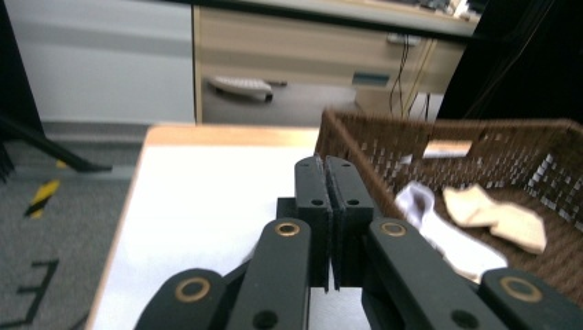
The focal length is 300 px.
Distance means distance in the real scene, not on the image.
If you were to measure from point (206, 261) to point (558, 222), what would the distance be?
473 millimetres

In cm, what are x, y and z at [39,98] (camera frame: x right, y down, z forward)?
(-110.1, -29.2, 129.0)

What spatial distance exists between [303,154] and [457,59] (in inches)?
64.30

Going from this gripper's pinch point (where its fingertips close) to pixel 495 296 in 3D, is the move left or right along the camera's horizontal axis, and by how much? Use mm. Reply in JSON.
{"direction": "right", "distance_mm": 27}

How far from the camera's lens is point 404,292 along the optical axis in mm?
54

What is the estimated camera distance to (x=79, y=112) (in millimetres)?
1365

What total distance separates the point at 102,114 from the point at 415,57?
1.623m

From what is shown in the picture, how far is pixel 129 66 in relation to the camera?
1.301 meters

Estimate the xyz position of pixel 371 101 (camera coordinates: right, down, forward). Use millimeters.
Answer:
(556, -446, 2073)

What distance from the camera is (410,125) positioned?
35.3 cm

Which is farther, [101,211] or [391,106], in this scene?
[391,106]

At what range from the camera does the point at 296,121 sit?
1.900 m

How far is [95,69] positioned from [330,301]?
4.716 feet

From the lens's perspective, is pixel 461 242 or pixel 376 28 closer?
pixel 461 242

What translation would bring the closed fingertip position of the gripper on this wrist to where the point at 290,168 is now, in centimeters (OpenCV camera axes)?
(-1.1, -0.3, 31.6)

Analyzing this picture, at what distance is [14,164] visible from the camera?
119.9 centimetres

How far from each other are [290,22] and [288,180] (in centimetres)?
117.8

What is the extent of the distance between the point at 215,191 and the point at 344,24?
37.82 inches

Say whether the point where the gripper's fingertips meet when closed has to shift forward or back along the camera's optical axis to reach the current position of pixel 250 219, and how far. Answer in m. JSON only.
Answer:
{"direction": "forward", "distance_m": 0.225}

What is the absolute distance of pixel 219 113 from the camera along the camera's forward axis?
182.9 cm

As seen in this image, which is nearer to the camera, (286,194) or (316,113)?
(286,194)

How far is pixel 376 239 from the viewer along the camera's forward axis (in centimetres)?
6.8

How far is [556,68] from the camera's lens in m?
1.267

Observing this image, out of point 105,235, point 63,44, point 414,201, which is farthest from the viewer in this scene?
point 63,44

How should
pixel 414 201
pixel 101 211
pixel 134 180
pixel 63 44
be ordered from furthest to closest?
pixel 63 44 → pixel 101 211 → pixel 134 180 → pixel 414 201

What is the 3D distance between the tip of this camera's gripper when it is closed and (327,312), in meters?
0.195

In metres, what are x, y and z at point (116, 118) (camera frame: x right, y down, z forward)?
(-0.845, -0.223, 1.427)
